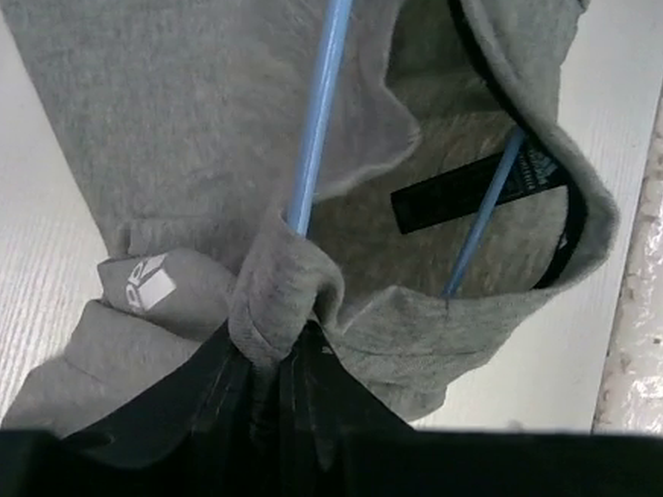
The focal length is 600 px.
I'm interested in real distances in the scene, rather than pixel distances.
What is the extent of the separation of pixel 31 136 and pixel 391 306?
10.41 inches

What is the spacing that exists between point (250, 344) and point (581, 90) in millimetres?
369

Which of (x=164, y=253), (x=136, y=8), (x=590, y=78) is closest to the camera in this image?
(x=164, y=253)

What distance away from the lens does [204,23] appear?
0.337 m

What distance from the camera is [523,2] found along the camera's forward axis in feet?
0.535

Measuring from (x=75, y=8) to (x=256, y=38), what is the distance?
0.335ft

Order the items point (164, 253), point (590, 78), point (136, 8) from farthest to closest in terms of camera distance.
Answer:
point (590, 78), point (136, 8), point (164, 253)

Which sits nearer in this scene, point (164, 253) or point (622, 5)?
point (164, 253)

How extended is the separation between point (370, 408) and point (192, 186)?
10.19 inches

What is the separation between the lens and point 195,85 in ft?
1.093

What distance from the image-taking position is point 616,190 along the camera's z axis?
415mm

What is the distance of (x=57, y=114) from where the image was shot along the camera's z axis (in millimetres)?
324

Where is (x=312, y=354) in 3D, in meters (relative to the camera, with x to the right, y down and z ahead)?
(-0.004, 0.020, 0.112)

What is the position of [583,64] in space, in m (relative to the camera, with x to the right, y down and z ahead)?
(0.167, -0.123, 0.409)

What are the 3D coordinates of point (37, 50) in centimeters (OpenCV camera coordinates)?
(-16.3, -11.0, 32.0)

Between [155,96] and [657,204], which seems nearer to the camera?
[155,96]

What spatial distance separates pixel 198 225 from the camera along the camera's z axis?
31.9 centimetres

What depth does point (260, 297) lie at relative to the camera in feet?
0.361

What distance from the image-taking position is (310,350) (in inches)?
4.52

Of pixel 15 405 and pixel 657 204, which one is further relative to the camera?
pixel 657 204

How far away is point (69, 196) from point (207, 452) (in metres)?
0.292

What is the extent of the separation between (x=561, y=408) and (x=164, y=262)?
0.278 metres

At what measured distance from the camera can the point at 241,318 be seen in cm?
11.4
